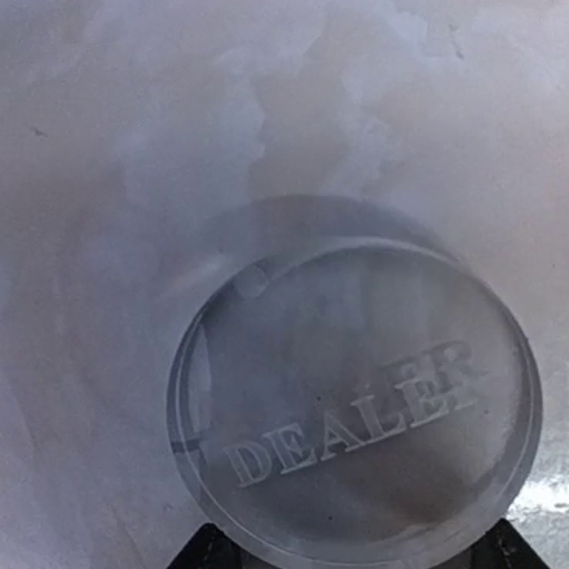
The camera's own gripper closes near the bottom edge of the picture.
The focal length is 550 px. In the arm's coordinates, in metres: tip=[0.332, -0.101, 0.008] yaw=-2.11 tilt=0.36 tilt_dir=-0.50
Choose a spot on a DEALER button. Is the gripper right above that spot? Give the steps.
DEALER button: pixel (355, 423)
Going straight down, the gripper lands at: (353, 546)
Gap right in the picture ≈ 0.001 m
Gap up in the picture ≈ 0.026 m
Picture right, in the arm's axes = (cos(yaw), sin(yaw)) = (cos(-2.11), sin(-2.11)) = (-0.513, -0.858)
Picture up, in the arm's axes = (-sin(yaw), cos(yaw)) = (0.858, -0.513)
Move = gap right × picture right + gap up × picture up = 0.001 × (-0.513, -0.858) + 0.026 × (0.858, -0.513) = (0.022, -0.014) m
Goal = tip + move = (0.332, -0.101) + (0.022, -0.014) = (0.354, -0.115) m
Distance to move = √(0.022² + (-0.014)²) = 0.026 m
Lined up (within 0.02 m)? 0.026 ≥ 0.02, so no
